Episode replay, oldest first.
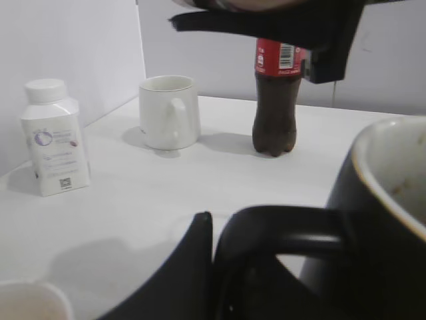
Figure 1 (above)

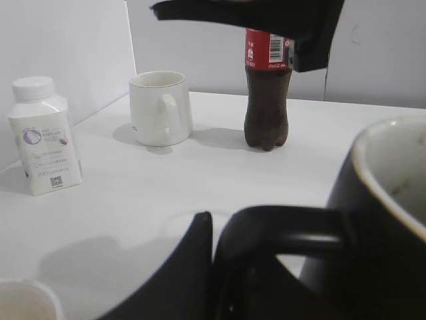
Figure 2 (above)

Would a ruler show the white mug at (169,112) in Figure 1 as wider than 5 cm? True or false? True
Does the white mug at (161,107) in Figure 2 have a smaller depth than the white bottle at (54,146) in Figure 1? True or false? False
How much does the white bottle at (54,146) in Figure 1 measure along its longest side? 12.9 cm
